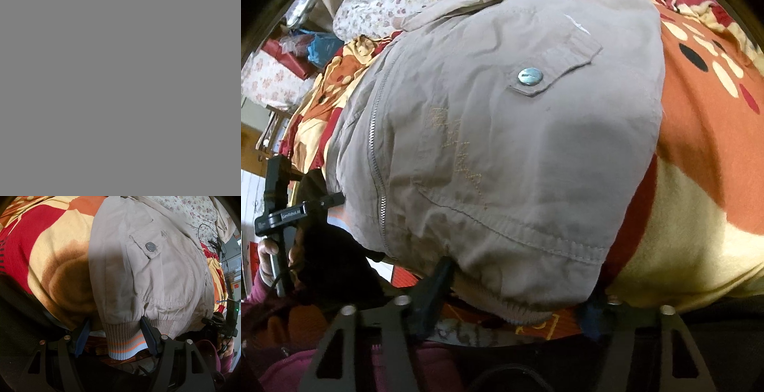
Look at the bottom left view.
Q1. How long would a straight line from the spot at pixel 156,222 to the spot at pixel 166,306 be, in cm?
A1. 15.6 centimeters.

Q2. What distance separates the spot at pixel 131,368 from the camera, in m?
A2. 0.194 meters.

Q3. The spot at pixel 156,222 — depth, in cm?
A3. 12.6 centimeters.

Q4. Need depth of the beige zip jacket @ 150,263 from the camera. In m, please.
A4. 0.106 meters.

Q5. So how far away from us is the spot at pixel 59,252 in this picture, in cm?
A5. 8.4 centimeters.

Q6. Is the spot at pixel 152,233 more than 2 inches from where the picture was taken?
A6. Yes.

